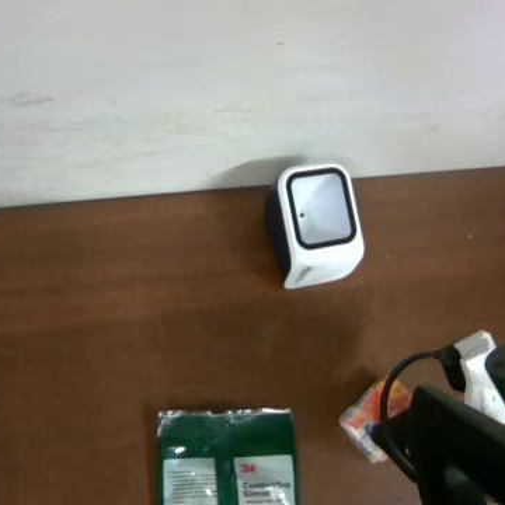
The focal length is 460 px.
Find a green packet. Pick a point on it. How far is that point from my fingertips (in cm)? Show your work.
Where the fingertips would meet: at (182, 415), depth: about 9.5 cm
Green packet: at (226, 450), depth: about 45.4 cm
Forward = object depth - fingertip depth = 45.4 - 9.5 = 35.9 cm
Right of the fingertips: about 4.1 cm
Down from the fingertips: about 16.3 cm
Straight-line distance = sqrt(forward^2 + right^2 + down^2) = sqrt(35.9^2 + 4.1^2 + 16.3^2) = 39.6 cm
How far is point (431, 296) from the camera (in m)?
0.561
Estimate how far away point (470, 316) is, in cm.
55.6
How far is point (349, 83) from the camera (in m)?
0.436
